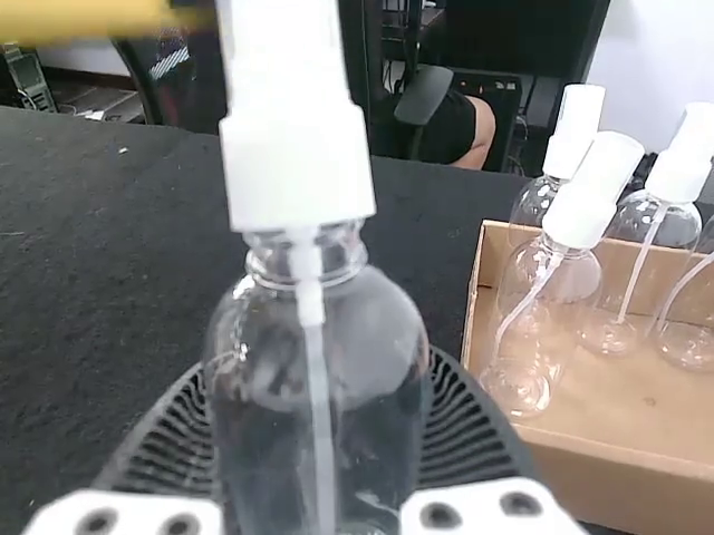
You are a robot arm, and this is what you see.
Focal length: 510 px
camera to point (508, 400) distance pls 25.3 cm
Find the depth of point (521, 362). 25.1 cm
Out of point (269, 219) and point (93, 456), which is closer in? Point (269, 219)
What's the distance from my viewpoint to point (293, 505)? 9.8 cm
